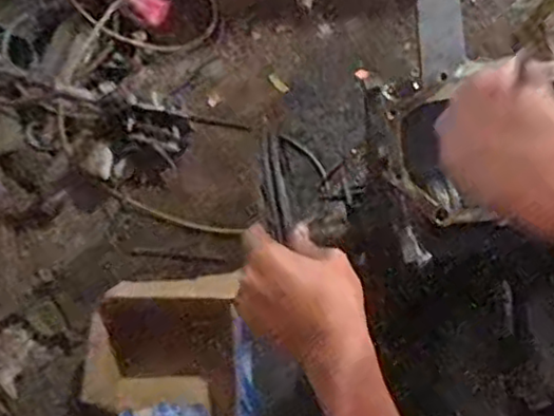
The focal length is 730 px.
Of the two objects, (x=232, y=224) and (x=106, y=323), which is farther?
(x=232, y=224)

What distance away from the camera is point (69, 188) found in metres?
1.566

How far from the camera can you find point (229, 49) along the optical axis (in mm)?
1645

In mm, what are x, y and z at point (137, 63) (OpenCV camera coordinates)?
(-292, -307, 1634)

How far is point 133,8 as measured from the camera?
165.2 cm

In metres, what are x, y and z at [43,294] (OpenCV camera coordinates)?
(-0.447, 0.169, 1.483)

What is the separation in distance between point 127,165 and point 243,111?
28.9 centimetres

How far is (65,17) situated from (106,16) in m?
0.084

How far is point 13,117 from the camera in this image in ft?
5.117

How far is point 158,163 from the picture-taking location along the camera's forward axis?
4.914 feet

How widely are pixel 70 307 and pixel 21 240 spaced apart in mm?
158

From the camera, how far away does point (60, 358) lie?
146.6 cm

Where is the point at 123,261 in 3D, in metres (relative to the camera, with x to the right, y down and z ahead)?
(-0.315, 0.113, 1.578)

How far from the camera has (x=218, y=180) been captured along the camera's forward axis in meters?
1.541

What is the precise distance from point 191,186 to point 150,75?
0.280 meters

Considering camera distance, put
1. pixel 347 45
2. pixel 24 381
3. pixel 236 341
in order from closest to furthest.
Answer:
pixel 236 341 → pixel 24 381 → pixel 347 45

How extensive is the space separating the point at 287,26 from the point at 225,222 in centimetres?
45.8

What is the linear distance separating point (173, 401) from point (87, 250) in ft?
1.199

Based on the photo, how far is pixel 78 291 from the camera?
4.919 ft

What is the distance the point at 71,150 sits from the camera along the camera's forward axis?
5.169 feet

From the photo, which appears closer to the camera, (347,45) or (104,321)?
(104,321)

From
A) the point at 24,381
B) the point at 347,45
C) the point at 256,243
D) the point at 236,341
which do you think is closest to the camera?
the point at 256,243

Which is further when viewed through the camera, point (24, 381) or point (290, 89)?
point (290, 89)
